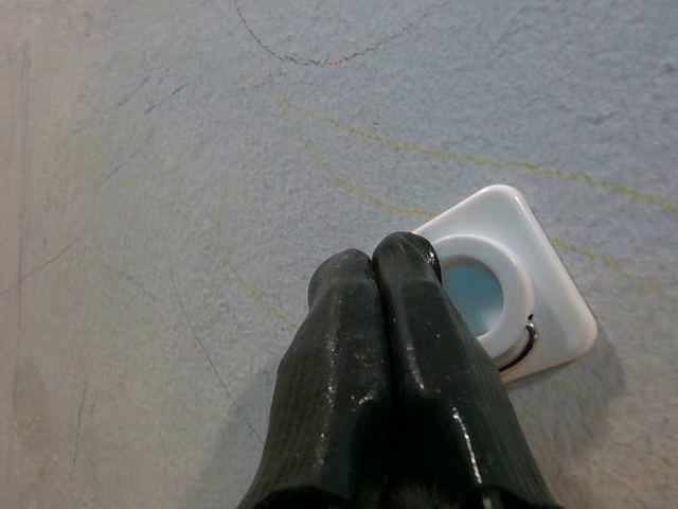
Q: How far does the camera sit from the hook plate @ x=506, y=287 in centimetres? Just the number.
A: 9.0
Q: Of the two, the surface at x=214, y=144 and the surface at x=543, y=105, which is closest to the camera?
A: surface at x=543, y=105
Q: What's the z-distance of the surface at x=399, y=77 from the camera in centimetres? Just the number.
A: 11.4
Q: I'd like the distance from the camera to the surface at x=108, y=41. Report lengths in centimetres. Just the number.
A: 19.9
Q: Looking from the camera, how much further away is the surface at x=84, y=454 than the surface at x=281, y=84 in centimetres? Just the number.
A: 6.7
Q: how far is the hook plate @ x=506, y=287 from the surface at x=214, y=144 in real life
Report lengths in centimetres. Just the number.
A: 11.4
